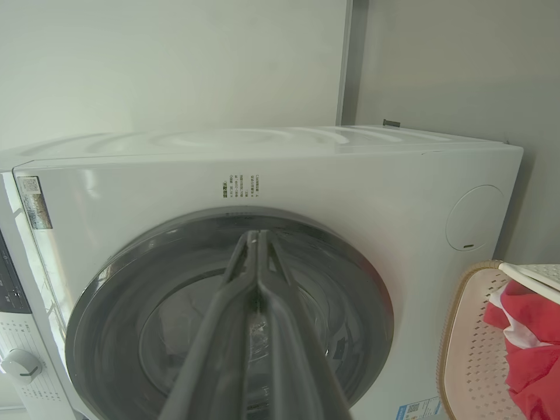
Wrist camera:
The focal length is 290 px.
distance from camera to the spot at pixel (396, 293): 482 mm
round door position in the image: (177, 304)
